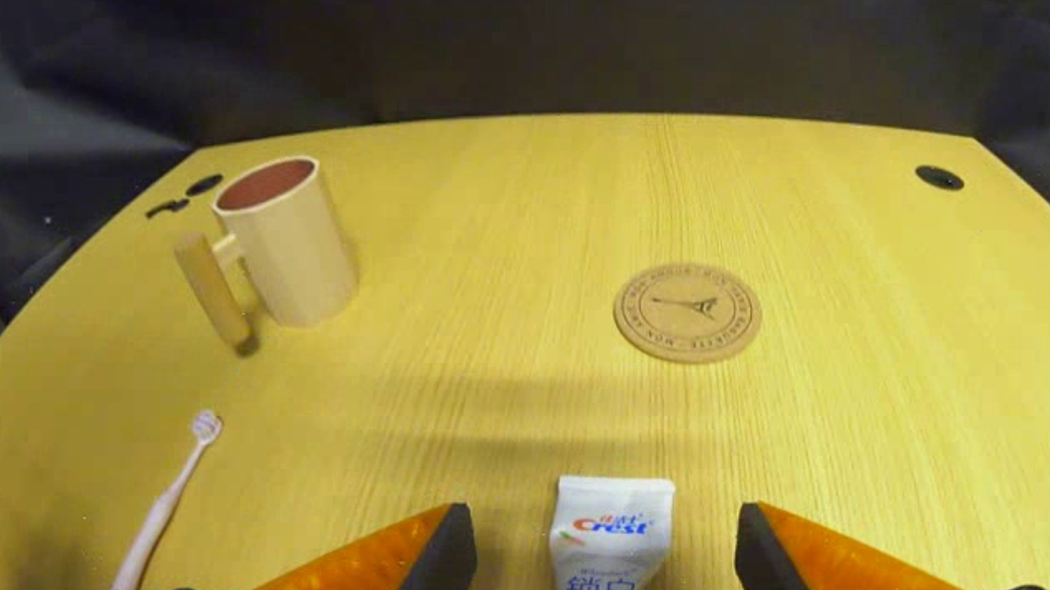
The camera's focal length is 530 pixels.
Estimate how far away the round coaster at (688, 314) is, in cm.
33.8
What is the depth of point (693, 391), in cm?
27.9
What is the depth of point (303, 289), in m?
0.318
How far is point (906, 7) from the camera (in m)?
0.402
